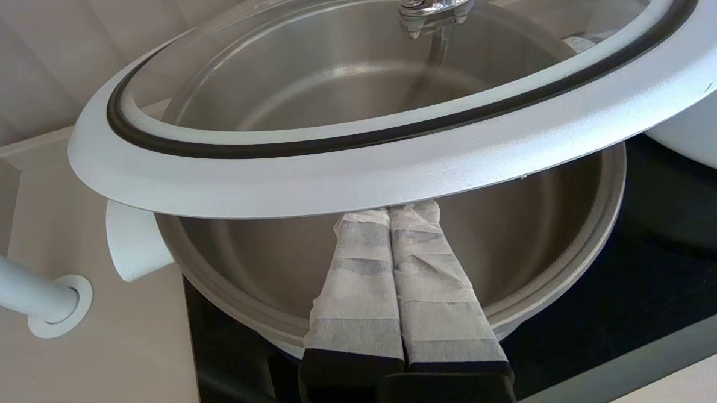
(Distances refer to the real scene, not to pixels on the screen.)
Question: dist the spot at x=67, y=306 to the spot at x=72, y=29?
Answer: 26.7 cm

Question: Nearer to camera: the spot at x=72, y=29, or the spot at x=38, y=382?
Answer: the spot at x=38, y=382

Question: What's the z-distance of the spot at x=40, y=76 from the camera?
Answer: 40.4 cm

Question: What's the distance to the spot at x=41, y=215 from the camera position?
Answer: 40.7 cm

